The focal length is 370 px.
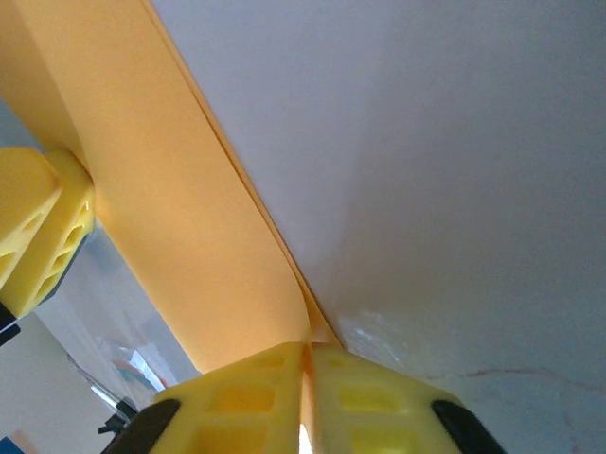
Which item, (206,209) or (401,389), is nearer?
(401,389)

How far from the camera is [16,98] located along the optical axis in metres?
0.129

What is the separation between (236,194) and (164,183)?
1.11 inches

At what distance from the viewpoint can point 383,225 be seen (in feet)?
0.197

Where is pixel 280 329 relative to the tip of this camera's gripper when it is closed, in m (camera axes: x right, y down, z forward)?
(-0.007, -0.006, 0.007)

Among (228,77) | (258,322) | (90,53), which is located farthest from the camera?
(258,322)

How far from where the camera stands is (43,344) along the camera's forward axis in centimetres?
60.8

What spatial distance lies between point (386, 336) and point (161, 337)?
0.461 feet

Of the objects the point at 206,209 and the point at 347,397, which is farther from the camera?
the point at 206,209

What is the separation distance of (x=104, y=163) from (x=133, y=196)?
0.046 ft

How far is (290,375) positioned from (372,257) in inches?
1.13

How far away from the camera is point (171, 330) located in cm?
16.5

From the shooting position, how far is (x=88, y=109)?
0.332 ft

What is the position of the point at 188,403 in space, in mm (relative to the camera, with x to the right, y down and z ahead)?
(-19, 30, 63)

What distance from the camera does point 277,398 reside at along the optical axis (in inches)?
2.55

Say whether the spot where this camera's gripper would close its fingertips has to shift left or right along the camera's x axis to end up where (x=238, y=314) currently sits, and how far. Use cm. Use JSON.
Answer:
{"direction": "left", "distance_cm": 2.1}

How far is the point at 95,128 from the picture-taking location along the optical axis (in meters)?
0.105

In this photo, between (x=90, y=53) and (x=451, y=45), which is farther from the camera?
(x=90, y=53)

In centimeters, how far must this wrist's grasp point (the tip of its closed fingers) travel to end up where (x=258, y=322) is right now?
2.0

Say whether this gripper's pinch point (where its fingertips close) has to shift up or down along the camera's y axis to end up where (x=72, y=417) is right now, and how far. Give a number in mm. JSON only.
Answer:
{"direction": "down", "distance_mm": 300}

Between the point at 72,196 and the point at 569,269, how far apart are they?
13.8cm

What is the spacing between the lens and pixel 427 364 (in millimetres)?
73

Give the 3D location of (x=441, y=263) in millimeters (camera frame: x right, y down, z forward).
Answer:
(22, 6, 58)

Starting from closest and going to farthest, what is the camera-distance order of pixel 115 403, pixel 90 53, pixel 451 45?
pixel 451 45, pixel 90 53, pixel 115 403

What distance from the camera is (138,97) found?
8.4 centimetres

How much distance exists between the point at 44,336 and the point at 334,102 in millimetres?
731

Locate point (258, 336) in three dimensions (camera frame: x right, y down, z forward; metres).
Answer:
(-0.013, 0.033, 0.113)
